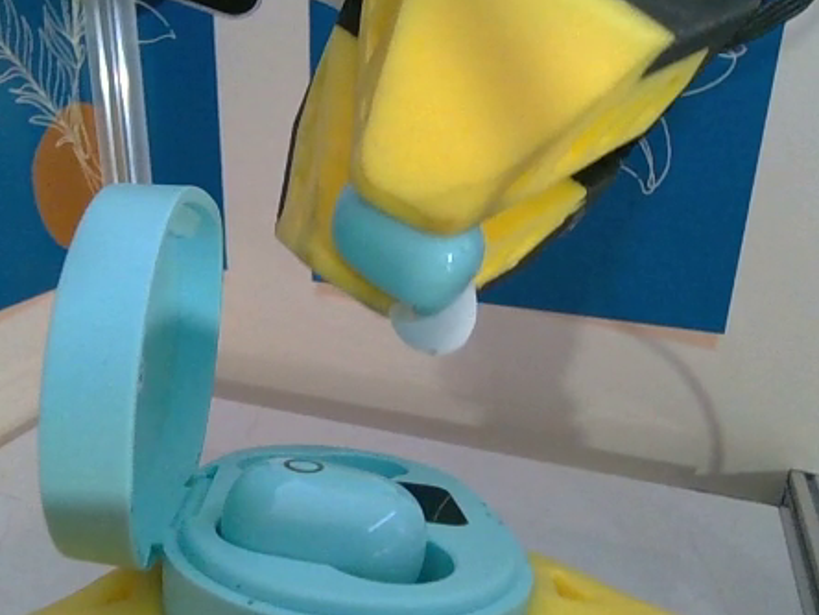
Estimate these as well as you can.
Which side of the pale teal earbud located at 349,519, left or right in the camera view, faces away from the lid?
Right
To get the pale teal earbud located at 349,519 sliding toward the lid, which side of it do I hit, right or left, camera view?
Right
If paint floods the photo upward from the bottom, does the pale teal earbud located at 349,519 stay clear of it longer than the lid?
No
